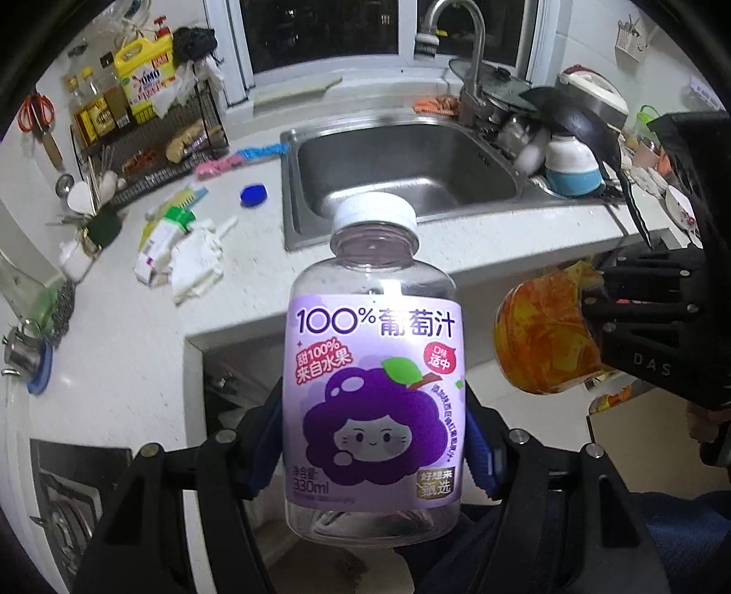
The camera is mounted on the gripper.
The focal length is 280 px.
What distance separates the spot at (279,197) from the camera? (in inches)
=> roughly 15.8 in
Find the real distance, not the image one, between the purple juice bottle at (372,388) and the spot at (279,197). (in inches)
=> roughly 15.8 in
Let me know the depth of the purple juice bottle at (372,388). (in inches)
=> roughly 3.2 in
The spot at (173,197): how much farther than the spot at (253,417)? (in inches)
=> roughly 11.9 in
How far away does the spot at (366,411) sit from the point where this was shot? (in inches)
=> roughly 3.1 in
Say whether the spot at (180,246) sits closer to the lens than the spot at (245,219) does.
=> yep
distance camera the spot at (151,189)
(in inches)
=> roughly 18.5 in
